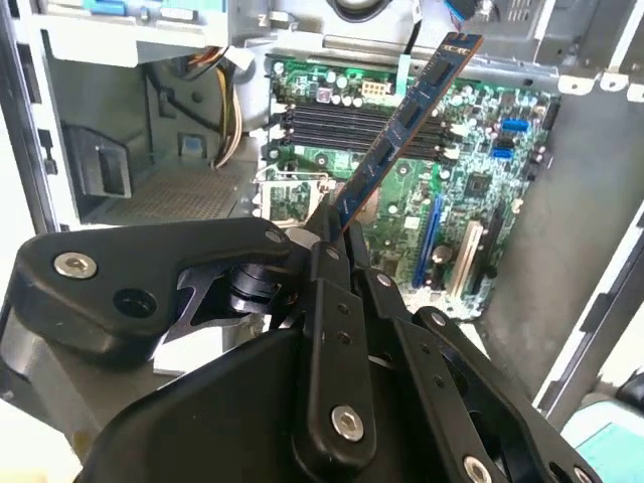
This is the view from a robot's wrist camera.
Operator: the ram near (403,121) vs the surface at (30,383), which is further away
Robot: the ram near (403,121)
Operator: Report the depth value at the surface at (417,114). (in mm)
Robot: Looks like 141 mm.
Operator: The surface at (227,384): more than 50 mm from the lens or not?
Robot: yes
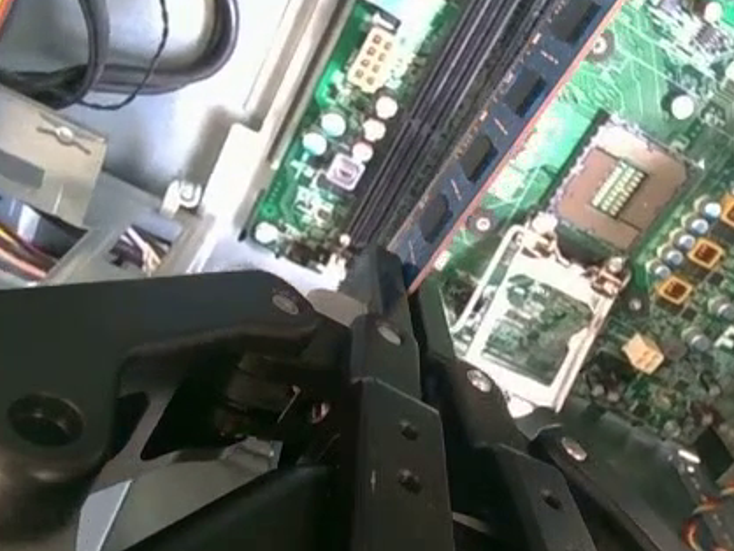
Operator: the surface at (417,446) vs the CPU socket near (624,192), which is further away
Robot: the CPU socket near (624,192)
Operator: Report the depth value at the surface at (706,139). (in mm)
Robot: Looks like 257 mm.
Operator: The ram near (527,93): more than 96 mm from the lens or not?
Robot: yes
